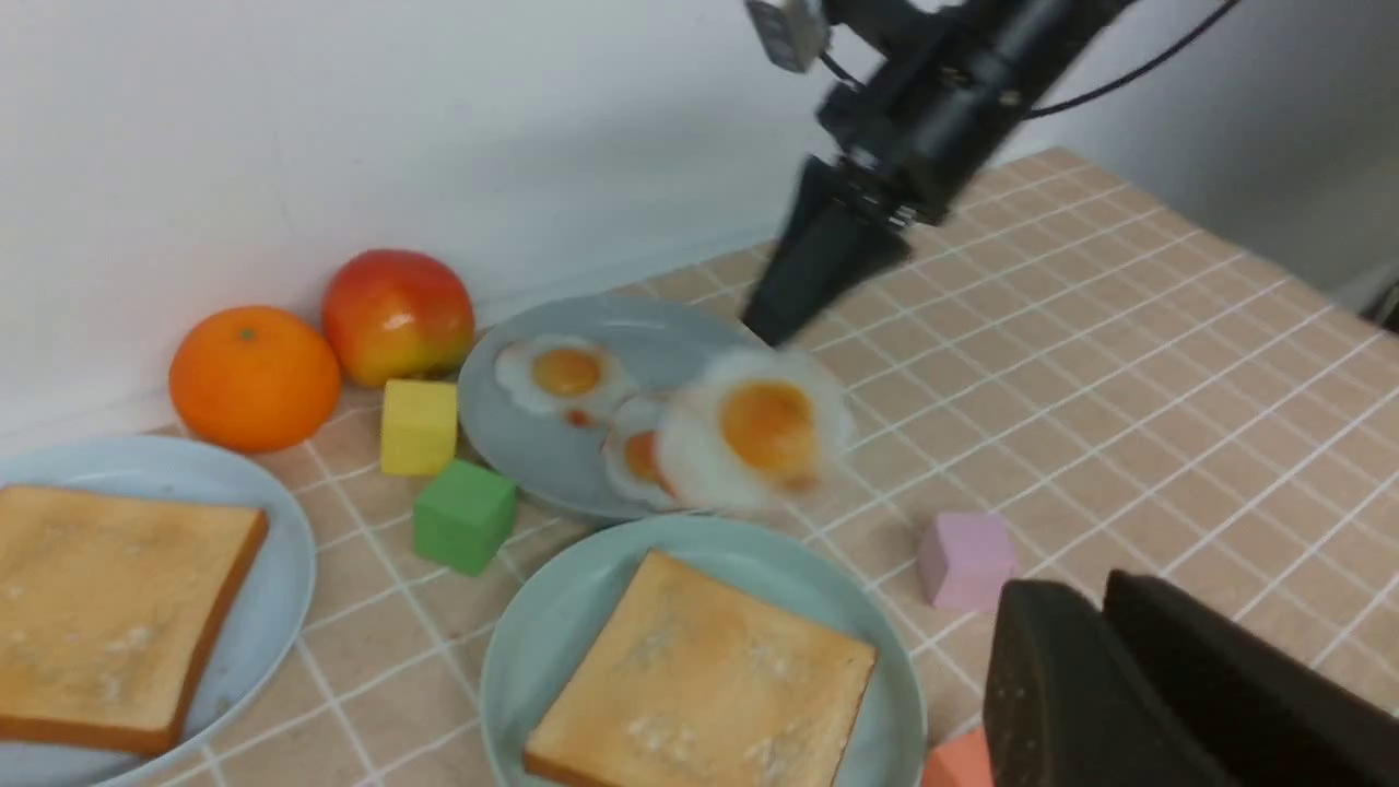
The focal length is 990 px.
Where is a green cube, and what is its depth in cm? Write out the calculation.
Position in the image: (463, 509)
Opposite edges: (444, 564), (482, 467)
Size in the image = sqrt((482 - 444)**2 + (564 - 467)**2) = 104 px
Real size ~ 4.9 cm
Depth = focal length * real size / size in the image = 990 * 4.9 / 104 = 46.6 cm
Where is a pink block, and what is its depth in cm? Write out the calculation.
Position in the image: (964, 550)
Opposite edges: (917, 560), (1015, 564)
Size in the image = sqrt((1015 - 917)**2 + (564 - 560)**2) = 98 px
Real size ~ 4.7 cm
Depth = focal length * real size / size in the image = 990 * 4.7 / 98 = 47.5 cm
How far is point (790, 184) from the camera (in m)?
0.722
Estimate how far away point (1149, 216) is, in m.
0.834
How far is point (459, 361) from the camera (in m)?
0.552
